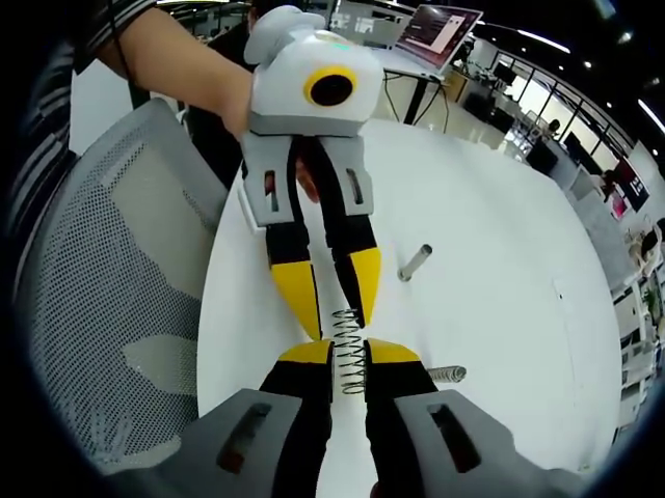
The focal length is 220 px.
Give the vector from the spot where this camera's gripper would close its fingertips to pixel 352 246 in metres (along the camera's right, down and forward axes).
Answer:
(0.003, -0.062, 0.006)

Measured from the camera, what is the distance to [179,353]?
166mm

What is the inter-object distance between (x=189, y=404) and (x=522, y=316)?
17.61 inches

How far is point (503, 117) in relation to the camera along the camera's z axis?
129.17 inches

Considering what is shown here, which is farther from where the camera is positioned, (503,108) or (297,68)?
(503,108)

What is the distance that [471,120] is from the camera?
3393mm

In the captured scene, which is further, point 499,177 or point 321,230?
point 499,177

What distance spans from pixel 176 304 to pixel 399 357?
0.226 meters

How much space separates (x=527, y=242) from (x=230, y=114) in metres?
0.510

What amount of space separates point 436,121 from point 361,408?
11.618 ft

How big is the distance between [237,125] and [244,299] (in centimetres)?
16.0

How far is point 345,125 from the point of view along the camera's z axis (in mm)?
127

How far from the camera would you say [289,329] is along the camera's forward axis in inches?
7.58

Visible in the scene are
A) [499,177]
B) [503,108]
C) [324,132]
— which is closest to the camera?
[324,132]

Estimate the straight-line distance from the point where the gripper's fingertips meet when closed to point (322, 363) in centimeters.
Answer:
4.5

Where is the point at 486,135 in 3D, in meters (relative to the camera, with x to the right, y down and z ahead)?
(2.745, -2.094, 3.105)

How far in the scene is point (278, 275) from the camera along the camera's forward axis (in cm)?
11.2

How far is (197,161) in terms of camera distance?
0.221 metres

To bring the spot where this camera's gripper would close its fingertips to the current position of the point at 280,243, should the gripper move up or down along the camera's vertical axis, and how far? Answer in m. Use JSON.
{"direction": "up", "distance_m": 0.063}

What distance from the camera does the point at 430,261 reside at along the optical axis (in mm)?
261

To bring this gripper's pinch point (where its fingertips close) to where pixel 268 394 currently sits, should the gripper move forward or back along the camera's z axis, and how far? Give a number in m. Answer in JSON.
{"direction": "back", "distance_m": 0.071}

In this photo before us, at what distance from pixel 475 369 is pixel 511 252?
0.741 ft

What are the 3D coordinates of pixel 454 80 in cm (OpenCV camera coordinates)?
(257.3, -377.2, 344.3)

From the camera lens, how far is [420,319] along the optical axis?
217mm

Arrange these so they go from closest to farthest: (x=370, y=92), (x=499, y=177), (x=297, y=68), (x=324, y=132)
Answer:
1. (x=297, y=68)
2. (x=370, y=92)
3. (x=324, y=132)
4. (x=499, y=177)

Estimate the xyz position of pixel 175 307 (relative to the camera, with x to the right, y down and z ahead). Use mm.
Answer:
(-178, 66, 180)

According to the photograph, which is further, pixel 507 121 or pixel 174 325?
pixel 507 121
